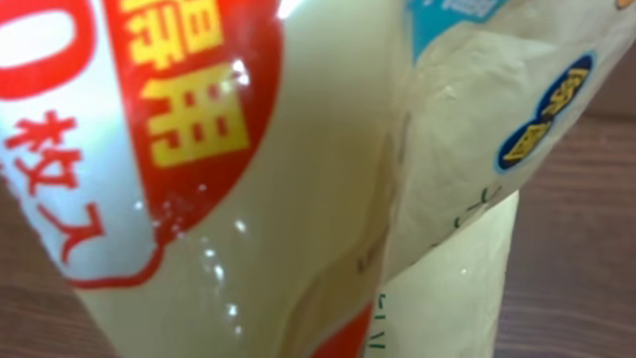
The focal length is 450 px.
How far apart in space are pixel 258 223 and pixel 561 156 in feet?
0.963

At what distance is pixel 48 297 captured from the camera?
0.915ft

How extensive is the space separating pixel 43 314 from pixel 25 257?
44 millimetres

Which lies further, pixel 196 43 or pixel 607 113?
pixel 607 113

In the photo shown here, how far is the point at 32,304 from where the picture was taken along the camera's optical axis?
27.8 centimetres

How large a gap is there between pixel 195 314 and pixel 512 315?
0.816 feet

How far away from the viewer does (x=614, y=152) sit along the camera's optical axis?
300 mm

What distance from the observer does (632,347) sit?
25.5cm

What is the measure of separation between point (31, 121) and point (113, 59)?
0.012 meters

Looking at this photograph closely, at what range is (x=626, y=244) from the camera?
0.277m

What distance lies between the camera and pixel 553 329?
26.0 centimetres

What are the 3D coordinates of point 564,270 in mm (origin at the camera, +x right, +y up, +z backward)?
(142, -53, -272)

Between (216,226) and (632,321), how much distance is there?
0.933ft

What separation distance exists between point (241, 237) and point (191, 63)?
0.022 metres

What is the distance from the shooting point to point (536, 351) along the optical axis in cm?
25.6

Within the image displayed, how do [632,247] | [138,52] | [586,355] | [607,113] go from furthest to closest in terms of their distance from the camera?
[607,113] → [632,247] → [586,355] → [138,52]

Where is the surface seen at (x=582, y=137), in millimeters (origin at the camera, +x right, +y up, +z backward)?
(170, 27, -305)

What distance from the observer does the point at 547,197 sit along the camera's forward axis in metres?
0.290

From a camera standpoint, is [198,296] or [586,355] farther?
[586,355]

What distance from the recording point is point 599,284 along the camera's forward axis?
10.57 inches

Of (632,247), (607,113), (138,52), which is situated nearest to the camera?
(138,52)

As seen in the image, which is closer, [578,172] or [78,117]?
[78,117]

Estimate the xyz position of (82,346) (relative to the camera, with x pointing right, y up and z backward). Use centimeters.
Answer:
(-14.4, -10.3, -26.6)
